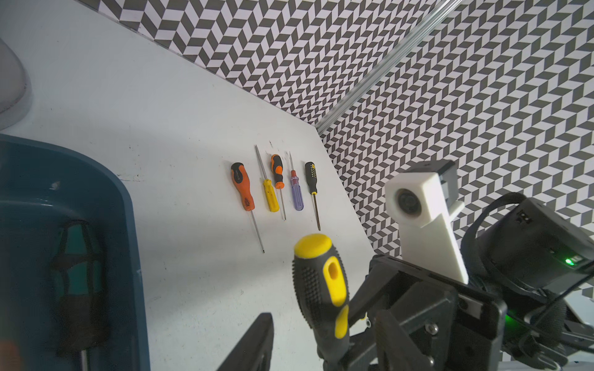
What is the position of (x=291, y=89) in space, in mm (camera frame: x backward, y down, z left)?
(-675, -335, 74)

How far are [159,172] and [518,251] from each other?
0.40 metres

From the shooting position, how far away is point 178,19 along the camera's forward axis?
1.303 feet

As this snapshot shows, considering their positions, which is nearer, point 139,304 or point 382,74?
point 139,304

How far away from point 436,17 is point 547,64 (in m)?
0.32

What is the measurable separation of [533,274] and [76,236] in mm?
370

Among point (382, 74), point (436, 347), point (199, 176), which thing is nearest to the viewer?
point (436, 347)

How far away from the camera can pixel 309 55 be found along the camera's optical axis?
605mm

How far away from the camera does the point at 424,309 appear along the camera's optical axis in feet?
0.41

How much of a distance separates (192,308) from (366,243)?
1.851 feet

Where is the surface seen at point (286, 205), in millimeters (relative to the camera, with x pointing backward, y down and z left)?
(-467, 14, 64)

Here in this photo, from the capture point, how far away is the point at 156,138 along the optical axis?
0.31m

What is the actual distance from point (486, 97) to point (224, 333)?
0.82 metres

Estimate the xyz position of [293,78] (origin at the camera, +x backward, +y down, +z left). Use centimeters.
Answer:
(-64.1, -35.1, 6.6)

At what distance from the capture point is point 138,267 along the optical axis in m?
0.17

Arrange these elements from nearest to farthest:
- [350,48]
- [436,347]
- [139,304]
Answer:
[436,347], [139,304], [350,48]

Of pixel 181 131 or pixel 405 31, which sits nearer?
pixel 181 131

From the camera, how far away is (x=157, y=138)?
0.31 meters

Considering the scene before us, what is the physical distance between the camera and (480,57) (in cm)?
60.6

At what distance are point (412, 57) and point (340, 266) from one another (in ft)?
2.74

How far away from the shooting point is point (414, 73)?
70.0 centimetres

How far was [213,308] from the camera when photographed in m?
0.26

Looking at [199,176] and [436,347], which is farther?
[199,176]
